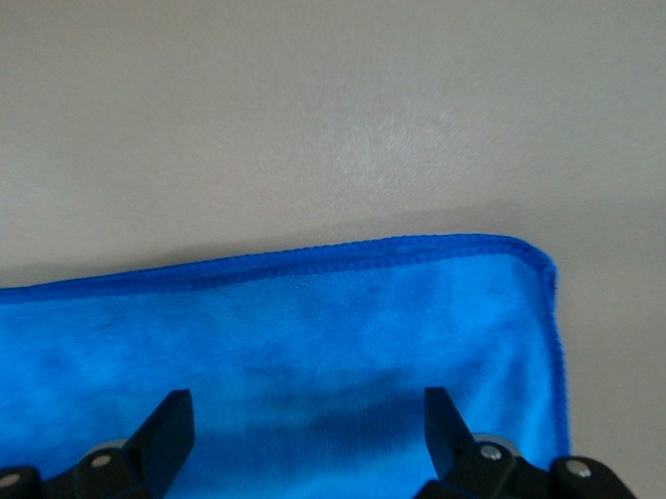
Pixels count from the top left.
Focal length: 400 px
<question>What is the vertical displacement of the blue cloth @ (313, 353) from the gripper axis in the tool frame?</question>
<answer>18 mm up.</answer>
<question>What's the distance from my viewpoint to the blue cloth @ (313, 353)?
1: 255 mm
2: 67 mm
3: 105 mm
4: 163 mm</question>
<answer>4</answer>
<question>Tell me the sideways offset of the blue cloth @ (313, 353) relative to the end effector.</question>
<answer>2 mm to the right.</answer>
